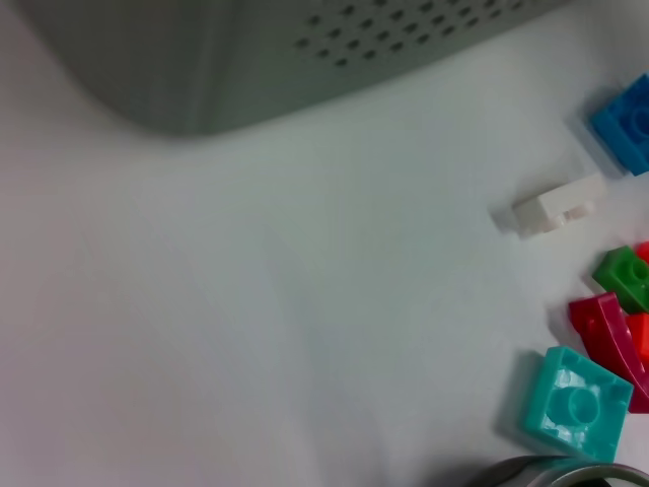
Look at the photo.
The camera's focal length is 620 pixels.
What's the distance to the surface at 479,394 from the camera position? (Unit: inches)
8.6in
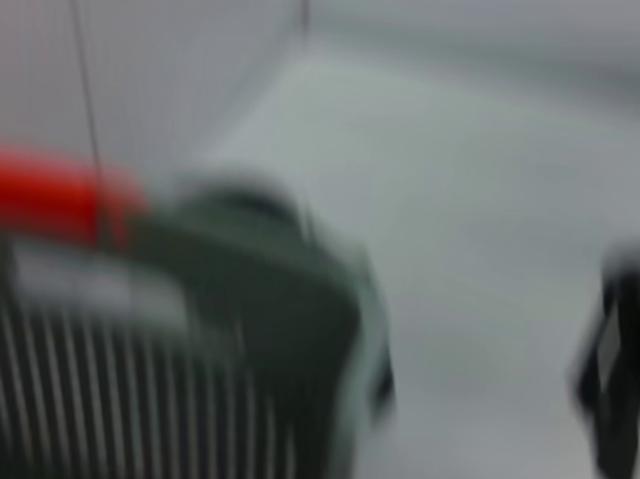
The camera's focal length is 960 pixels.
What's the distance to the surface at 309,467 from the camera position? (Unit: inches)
16.4in
